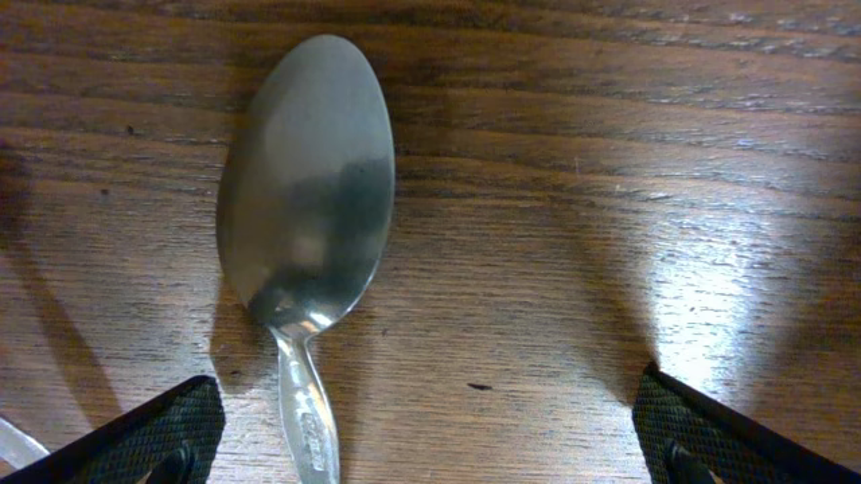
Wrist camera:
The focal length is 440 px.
Prompt: which way to nudge the arm for the metal spoon at (306, 192), left or right
Response: left

Prompt: Looking through the gripper camera, what's the vertical distance between the gripper's aim line and the metal spoon at (306, 192), in mm?
Response: 49 mm up

